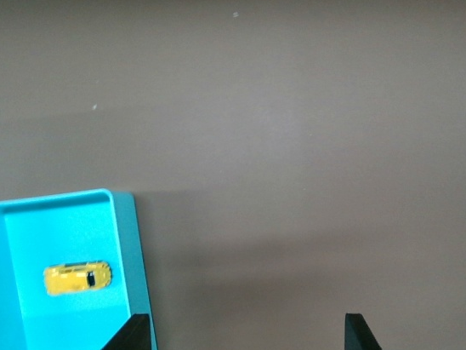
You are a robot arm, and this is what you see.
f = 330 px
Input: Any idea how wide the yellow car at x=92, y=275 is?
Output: About 1.8 inches
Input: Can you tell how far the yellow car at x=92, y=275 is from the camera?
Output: About 21.1 inches
